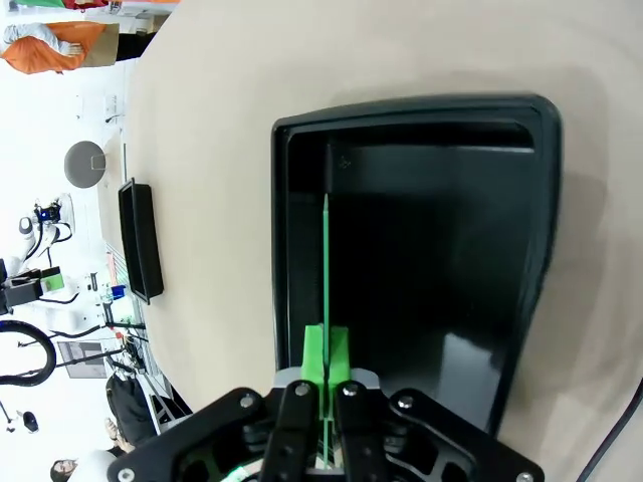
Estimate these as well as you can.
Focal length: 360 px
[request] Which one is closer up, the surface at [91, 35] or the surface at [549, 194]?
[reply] The surface at [549, 194]
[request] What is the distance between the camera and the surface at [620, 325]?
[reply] 9.3cm
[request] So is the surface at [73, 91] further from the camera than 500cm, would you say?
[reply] No
